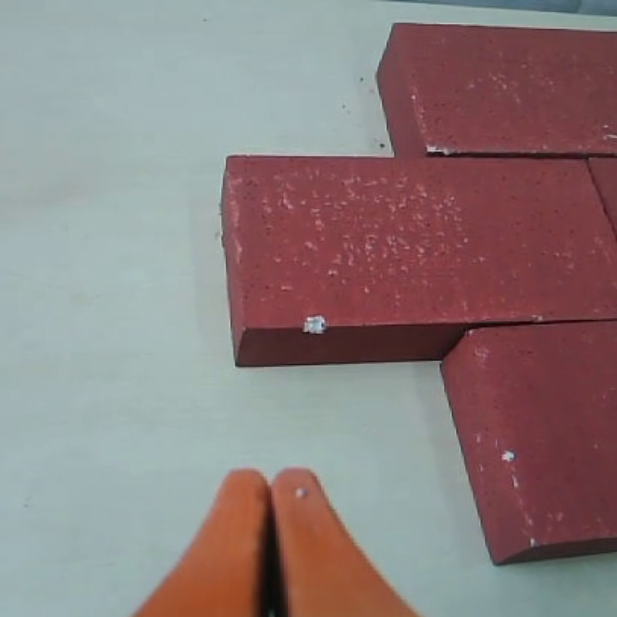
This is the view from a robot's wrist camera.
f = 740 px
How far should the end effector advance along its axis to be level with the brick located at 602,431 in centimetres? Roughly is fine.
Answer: roughly 25 centimeters
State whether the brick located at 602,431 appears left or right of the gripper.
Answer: right
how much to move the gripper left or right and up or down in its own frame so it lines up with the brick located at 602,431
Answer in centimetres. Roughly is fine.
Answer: 18 centimeters right and 12 centimeters down
